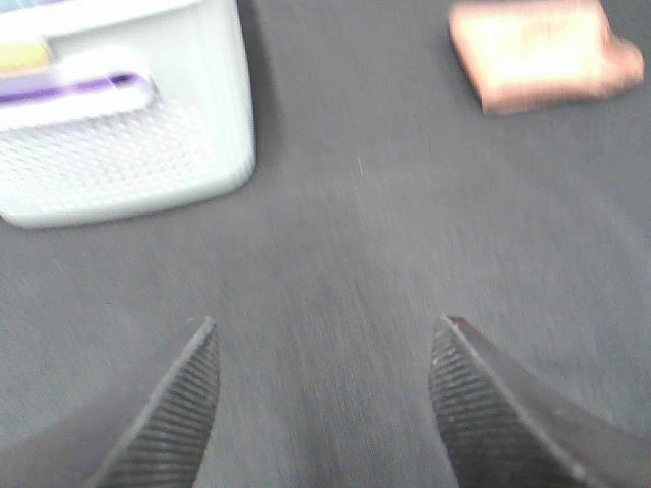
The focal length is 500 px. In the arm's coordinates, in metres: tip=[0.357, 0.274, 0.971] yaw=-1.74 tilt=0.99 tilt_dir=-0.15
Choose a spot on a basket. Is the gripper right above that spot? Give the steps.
Basket: at (127, 122)
Where the gripper would land: below the image
Error right in the image ≈ -0.143 m
Error up in the image ≈ 0.228 m
Image right, in the arm's axes = (cos(yaw), sin(yaw)) = (cos(-1.74), sin(-1.74)) = (-0.168, -0.986)
Image up, in the arm's axes = (-sin(yaw), cos(yaw)) = (0.986, -0.168)
Move = error right * image right + error up * image up = -0.143 * (-0.168, -0.986) + 0.228 * (0.986, -0.168) = (0.249, 0.103) m
New position = tip + move = (0.357, 0.274) + (0.249, 0.103) = (0.606, 0.377) m
Length of the move = sqrt(0.249^2 + 0.103^2) = 0.269 m
Lined up (within 0.02 m)? 0.269 >= 0.02, so no
